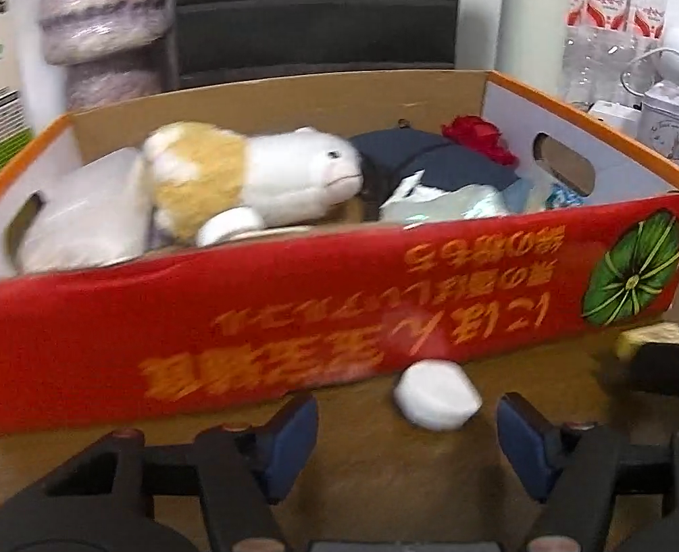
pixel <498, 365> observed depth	7.7 inches
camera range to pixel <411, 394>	6.7 inches
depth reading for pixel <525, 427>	4.3 inches
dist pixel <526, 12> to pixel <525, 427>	15.8 inches
